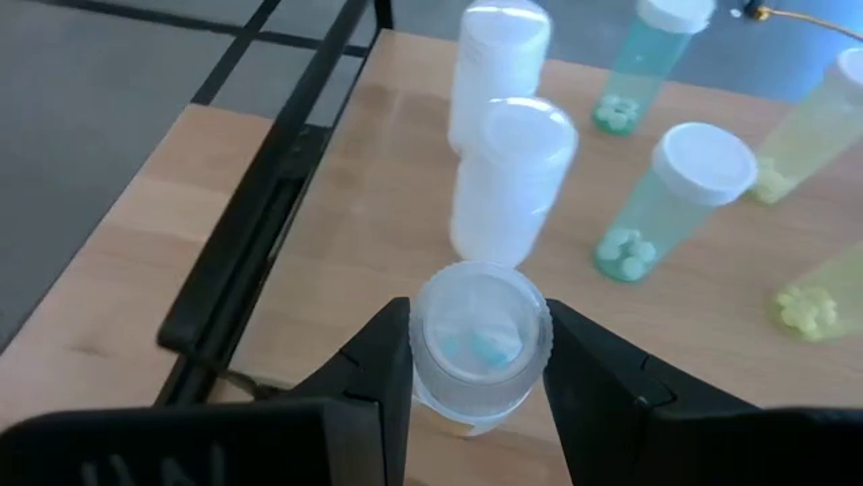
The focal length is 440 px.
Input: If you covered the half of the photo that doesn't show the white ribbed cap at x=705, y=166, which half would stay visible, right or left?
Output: right
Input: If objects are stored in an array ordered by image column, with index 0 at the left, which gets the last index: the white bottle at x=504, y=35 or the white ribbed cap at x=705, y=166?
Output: the white ribbed cap
